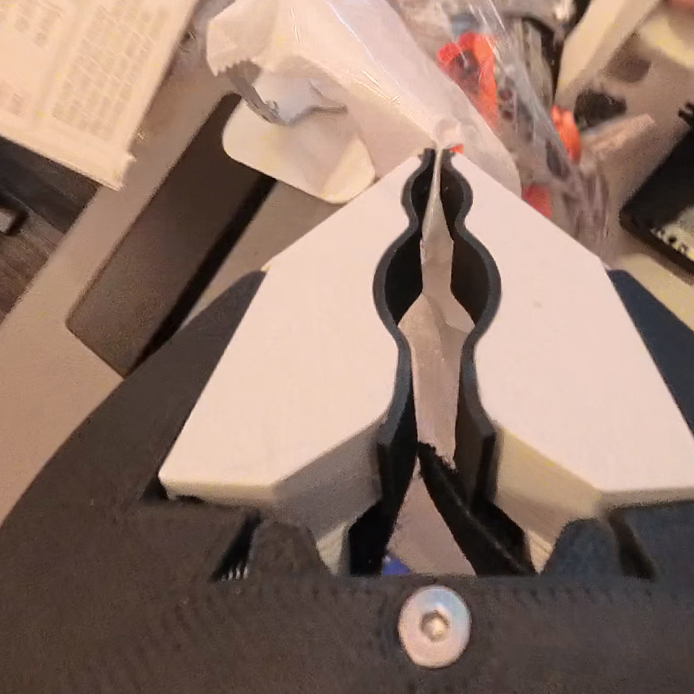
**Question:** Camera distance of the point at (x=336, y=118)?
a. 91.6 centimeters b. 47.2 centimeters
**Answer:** b. 47.2 centimeters

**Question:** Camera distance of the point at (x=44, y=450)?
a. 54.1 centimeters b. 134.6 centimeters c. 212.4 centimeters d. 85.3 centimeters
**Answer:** a. 54.1 centimeters

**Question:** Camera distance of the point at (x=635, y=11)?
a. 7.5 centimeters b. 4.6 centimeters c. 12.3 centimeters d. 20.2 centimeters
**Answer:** d. 20.2 centimeters

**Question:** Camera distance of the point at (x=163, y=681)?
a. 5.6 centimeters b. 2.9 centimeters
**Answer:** a. 5.6 centimeters

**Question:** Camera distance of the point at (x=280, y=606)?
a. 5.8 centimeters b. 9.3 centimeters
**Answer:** a. 5.8 centimeters

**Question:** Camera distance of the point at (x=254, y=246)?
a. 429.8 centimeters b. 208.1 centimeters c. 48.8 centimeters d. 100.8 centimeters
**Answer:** c. 48.8 centimeters

